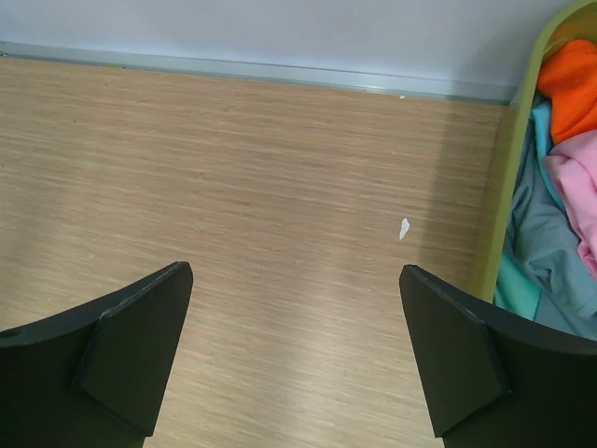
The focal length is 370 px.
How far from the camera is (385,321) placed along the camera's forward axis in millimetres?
477

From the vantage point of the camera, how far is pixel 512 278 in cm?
39.1

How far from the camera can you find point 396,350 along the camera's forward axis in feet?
1.538

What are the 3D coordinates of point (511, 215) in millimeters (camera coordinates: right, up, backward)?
(216, 9, -370)

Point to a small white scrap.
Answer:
[404,228]

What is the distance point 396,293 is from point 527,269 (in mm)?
164

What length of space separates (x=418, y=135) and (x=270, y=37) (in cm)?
25.0

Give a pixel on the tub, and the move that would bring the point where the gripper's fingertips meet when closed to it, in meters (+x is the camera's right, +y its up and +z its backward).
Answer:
(508, 177), offset (0.186, 0.058, -0.168)

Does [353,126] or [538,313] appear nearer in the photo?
[538,313]

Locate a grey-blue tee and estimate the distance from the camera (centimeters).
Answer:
[541,233], 33.8 centimeters

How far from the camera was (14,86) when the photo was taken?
0.661m

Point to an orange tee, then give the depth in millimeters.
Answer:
(574,84), 357 millimeters

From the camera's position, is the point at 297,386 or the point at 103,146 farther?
the point at 103,146

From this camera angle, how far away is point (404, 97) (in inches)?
20.44

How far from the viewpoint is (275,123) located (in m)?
0.551

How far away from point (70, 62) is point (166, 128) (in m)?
0.253

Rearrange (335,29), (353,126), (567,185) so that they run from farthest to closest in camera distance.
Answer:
1. (353,126)
2. (335,29)
3. (567,185)

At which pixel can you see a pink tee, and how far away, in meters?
(578, 187), 0.318 meters

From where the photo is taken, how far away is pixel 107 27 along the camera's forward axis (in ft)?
1.895

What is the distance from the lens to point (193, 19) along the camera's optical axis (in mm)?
512

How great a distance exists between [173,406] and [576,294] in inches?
19.85

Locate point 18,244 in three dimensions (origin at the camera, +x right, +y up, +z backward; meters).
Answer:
(-0.472, -0.034, -0.605)
